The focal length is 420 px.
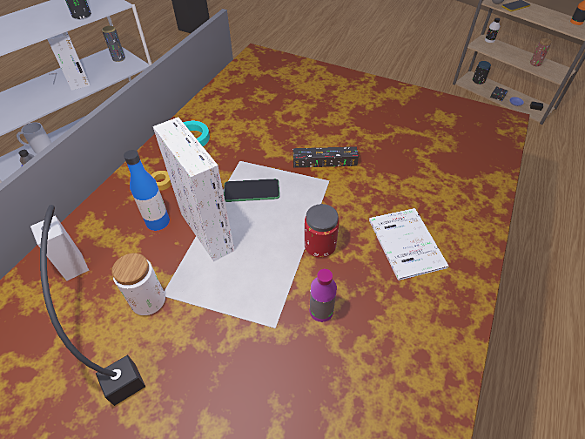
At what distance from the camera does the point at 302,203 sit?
114.7cm

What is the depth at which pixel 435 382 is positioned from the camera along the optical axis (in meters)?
0.843

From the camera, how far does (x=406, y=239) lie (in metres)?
1.058

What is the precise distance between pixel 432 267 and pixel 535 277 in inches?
38.84

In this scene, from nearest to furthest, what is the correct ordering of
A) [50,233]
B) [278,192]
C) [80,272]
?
[50,233] < [80,272] < [278,192]

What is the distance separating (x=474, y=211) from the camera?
1127 mm

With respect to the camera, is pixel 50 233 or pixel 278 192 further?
pixel 278 192

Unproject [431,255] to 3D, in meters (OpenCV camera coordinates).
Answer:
(0.340, 0.088, 1.026)

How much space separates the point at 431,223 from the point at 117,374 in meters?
0.801

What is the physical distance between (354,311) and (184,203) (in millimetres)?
462

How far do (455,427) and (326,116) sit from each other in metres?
0.967

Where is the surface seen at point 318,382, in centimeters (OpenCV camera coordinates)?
(5.2, 32.6, 84.7)

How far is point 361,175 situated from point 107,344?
30.31 inches

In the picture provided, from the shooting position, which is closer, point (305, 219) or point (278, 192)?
point (305, 219)

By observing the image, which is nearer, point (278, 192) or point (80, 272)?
point (80, 272)

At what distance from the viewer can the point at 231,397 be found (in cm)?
83.3

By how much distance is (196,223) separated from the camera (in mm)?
991

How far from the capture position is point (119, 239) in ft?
3.539

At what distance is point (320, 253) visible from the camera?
101.6 centimetres

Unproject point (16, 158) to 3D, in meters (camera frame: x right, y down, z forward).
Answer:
(-1.152, -0.257, 1.819)

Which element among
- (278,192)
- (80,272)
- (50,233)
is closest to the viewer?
(50,233)

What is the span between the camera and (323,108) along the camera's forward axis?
1.418 m

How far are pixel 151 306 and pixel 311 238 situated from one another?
0.377 meters
